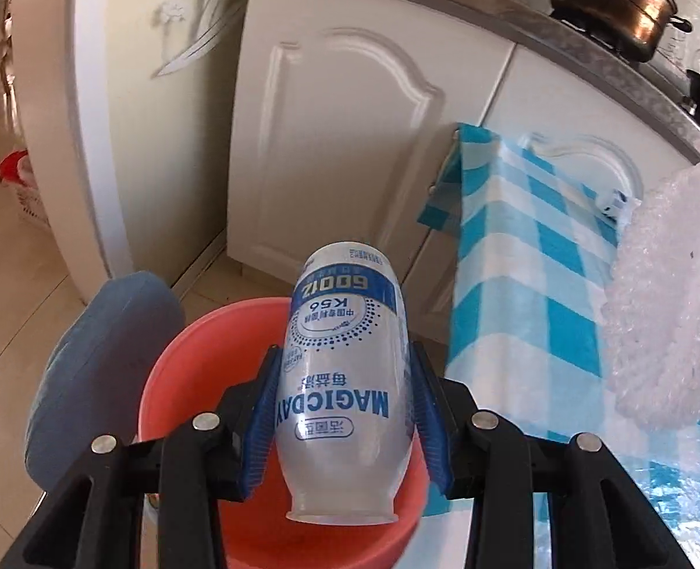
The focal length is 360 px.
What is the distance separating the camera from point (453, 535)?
13.3cm

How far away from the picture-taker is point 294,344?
107 mm

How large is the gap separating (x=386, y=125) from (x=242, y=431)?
514 mm

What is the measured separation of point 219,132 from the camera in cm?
68.5

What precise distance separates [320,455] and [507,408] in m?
0.128

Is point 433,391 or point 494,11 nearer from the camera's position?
point 433,391

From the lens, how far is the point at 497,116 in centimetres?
44.1

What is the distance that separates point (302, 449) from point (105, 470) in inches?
2.02

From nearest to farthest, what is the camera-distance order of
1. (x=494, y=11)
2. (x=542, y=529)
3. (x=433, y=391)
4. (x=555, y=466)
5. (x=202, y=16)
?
(x=555, y=466) → (x=433, y=391) → (x=542, y=529) → (x=494, y=11) → (x=202, y=16)

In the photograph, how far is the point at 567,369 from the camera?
201mm

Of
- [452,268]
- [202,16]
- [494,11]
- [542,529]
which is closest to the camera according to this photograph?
[542,529]

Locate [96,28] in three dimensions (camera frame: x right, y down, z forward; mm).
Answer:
(-290, -286, 247)

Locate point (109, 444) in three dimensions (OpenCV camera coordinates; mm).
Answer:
(-57, 39, 65)

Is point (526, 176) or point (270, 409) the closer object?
point (270, 409)

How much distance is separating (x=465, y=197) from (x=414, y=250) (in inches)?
10.46

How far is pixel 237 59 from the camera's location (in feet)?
1.926

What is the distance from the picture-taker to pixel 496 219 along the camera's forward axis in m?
0.300

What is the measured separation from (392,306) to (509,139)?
1.494 ft

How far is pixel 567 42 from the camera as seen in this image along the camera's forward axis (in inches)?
12.33

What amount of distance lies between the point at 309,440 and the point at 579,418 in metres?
0.183

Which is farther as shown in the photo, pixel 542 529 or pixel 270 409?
pixel 542 529

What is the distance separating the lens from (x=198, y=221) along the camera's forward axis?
0.783m

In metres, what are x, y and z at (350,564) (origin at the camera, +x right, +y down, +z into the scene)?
(0.001, 0.168, 0.165)
